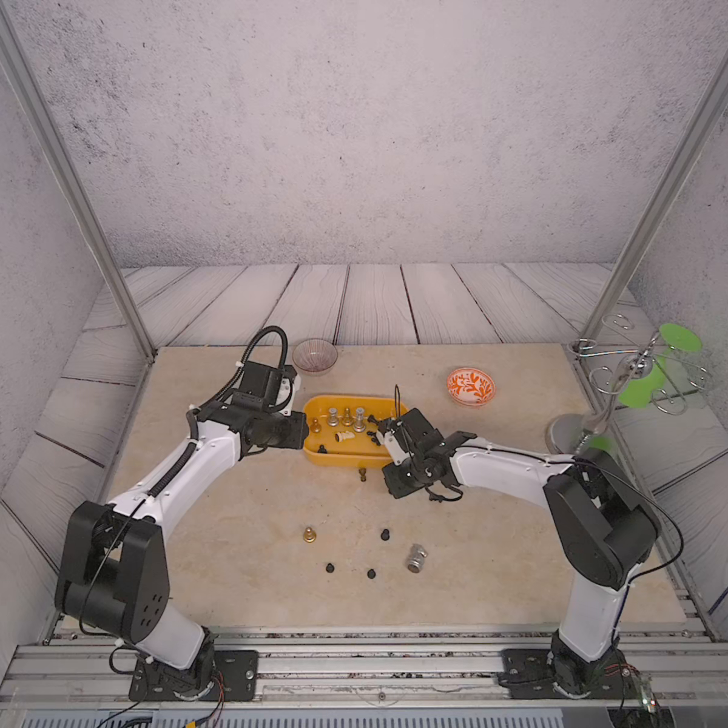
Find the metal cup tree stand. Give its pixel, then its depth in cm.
(654, 370), 80.7 cm
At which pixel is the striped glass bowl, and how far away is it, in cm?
(312, 355), 118.5 cm
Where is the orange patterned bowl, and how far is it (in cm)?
(471, 386), 112.5 cm
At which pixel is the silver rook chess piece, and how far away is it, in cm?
(417, 554), 86.7 cm
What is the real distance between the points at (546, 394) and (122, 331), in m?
1.070
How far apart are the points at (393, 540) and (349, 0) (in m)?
0.929
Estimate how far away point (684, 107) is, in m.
0.828
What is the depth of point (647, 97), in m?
0.815
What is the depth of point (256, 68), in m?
0.784
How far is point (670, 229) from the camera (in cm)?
94.6
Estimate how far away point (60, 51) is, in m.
0.760
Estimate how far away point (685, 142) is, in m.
0.857
